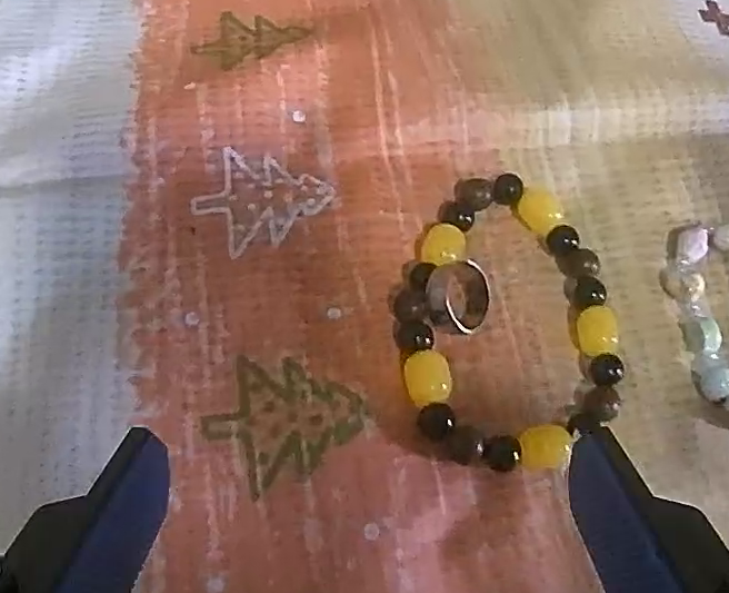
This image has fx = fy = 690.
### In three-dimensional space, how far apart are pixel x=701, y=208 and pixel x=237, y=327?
approximately 153 mm

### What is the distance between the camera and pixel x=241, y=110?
approximately 210 mm

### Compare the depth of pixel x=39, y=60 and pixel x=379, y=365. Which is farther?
pixel x=39, y=60

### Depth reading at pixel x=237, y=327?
approximately 182 mm

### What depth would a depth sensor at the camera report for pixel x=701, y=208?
approximately 206 mm

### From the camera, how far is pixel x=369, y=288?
approximately 190 mm

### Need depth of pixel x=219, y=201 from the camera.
approximately 197 mm

